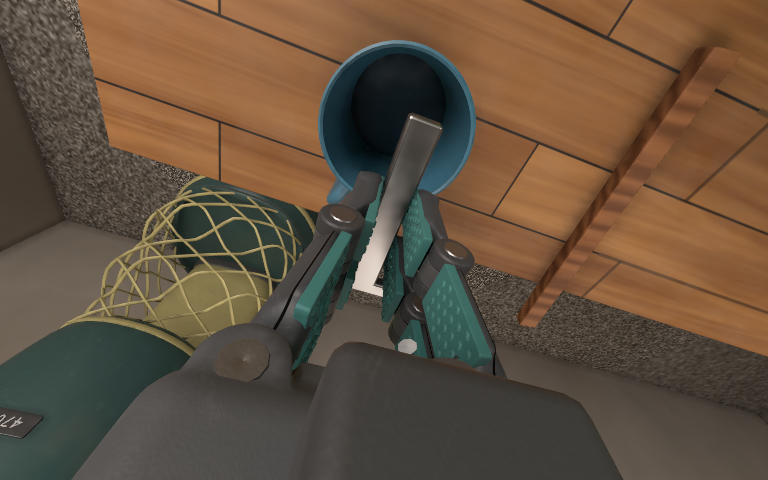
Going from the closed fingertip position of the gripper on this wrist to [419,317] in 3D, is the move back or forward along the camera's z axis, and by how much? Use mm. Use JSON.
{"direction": "back", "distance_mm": 28}

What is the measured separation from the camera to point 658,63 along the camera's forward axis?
0.773 feet

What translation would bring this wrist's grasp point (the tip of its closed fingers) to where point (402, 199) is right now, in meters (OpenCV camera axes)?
(0.010, -0.020, -0.002)

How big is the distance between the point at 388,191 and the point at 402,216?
0.050 ft

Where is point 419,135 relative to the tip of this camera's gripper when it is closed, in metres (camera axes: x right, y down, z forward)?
(0.016, -0.045, -0.019)

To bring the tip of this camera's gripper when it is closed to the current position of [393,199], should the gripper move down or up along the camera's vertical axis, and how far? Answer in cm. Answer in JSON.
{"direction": "up", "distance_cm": 2.0}

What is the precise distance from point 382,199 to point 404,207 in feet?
0.038

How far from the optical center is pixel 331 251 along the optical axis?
0.077 metres

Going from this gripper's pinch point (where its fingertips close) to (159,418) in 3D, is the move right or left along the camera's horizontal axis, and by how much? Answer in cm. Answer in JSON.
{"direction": "left", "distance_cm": 2.8}

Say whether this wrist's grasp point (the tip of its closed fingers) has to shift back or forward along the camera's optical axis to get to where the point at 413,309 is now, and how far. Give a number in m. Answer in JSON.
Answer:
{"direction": "back", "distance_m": 0.025}

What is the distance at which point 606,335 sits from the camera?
1.481 m

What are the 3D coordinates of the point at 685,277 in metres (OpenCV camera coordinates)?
(0.394, 0.049, 0.359)

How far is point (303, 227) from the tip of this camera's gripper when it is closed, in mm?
909

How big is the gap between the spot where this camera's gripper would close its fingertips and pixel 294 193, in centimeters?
22.2

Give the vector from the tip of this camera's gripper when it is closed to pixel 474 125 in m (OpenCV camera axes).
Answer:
(0.056, -0.071, 0.033)

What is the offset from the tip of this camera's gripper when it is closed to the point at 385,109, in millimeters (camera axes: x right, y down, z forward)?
(2, -125, 127)

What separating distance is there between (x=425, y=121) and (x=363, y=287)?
9.9cm

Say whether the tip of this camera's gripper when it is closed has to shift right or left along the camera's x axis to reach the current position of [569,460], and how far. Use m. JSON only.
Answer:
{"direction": "right", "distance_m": 0.018}

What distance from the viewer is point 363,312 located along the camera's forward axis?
140.5 cm

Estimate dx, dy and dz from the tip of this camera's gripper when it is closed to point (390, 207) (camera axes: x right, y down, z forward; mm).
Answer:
(4, -16, 1)
